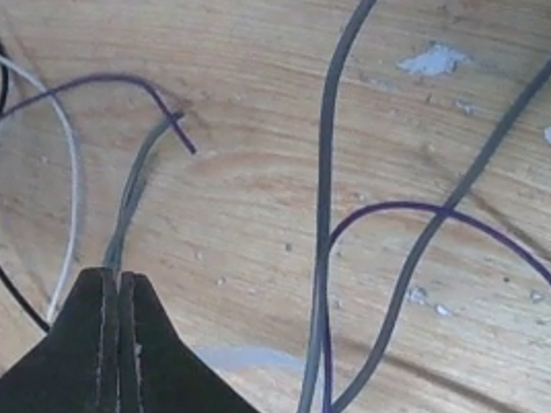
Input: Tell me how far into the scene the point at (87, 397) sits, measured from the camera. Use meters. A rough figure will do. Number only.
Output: 0.08
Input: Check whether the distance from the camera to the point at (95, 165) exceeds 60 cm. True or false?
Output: False
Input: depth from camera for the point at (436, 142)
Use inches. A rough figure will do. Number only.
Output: 9
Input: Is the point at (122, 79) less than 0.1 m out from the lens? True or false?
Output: False
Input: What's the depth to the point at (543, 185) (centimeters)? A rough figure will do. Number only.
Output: 21
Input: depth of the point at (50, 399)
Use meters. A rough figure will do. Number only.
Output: 0.08
